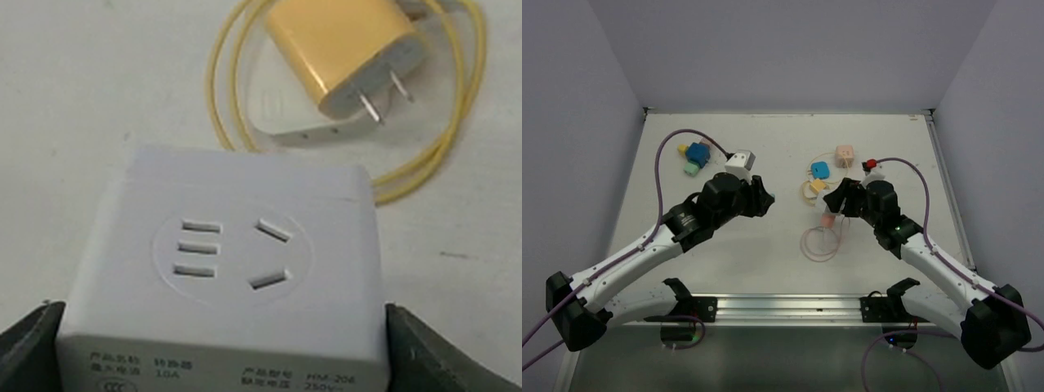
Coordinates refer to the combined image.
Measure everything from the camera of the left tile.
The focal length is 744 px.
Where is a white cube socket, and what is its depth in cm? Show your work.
Location: (223, 319)
Edge pixels: (61, 331), (386, 362)
Size in pixels = sqrt((386 - 61)^2 + (362 - 331)^2) = 326 px
True size ≈ 5.5 cm
Depth = focal length * true size / size in pixels = 744 * 5.5 / 326 = 12.6 cm
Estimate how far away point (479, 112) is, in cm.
26.7
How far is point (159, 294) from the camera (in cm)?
13.3
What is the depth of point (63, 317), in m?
0.13
